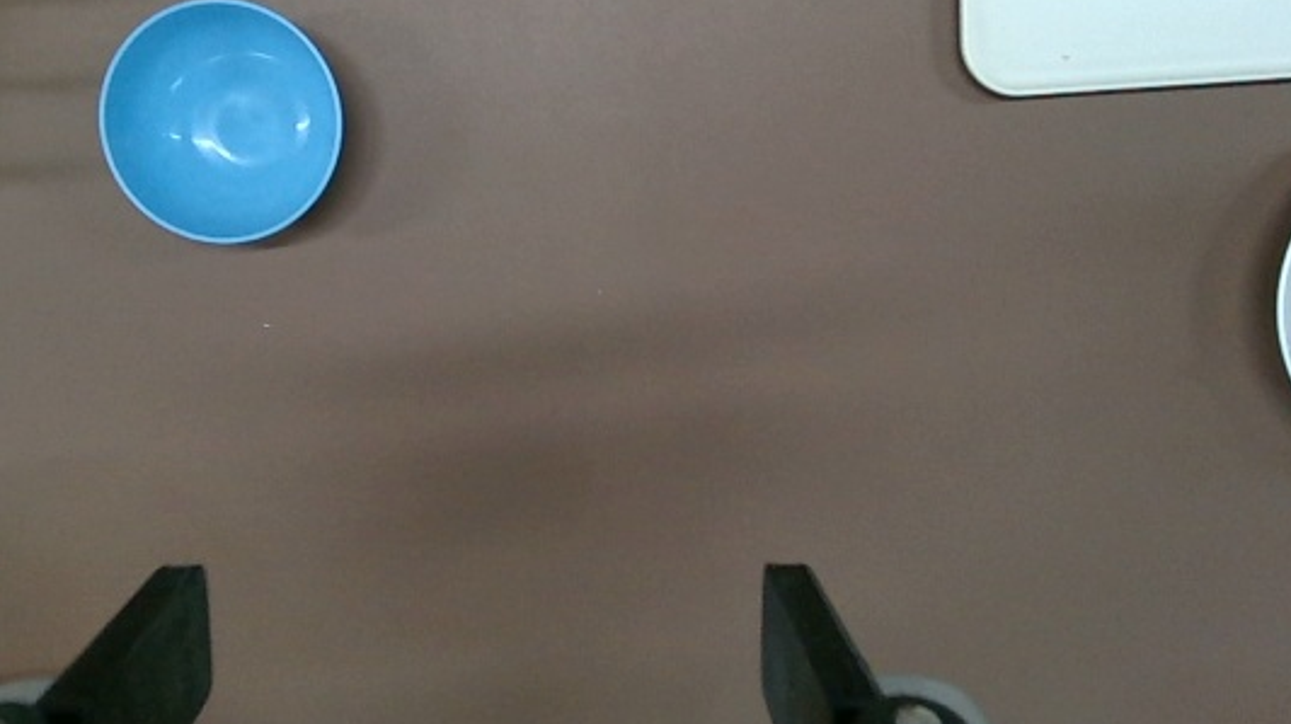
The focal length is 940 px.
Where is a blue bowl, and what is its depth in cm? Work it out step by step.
Location: (219, 100)
Endpoints: (133, 33), (308, 207)
Size in pixels = √((308 - 133)² + (207 - 33)²) = 247 px
Real size ≈ 13.4 cm
Depth = focal length · real size / size in pixels = 940 · 13.4 / 247 = 51.0 cm
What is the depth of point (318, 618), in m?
0.59
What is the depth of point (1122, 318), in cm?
57.0
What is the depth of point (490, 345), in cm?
57.4
